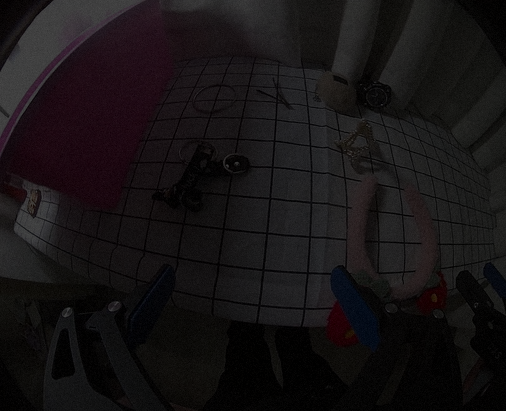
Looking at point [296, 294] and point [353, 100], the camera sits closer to point [296, 294].
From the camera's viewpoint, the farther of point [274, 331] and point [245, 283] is point [274, 331].
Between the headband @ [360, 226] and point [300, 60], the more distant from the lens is point [300, 60].
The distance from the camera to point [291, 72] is 28 cm.
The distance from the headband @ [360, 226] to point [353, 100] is 20 cm.
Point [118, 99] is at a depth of 17 cm.
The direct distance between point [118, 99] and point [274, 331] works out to 98 cm.
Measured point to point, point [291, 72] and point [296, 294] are 35 cm apart.
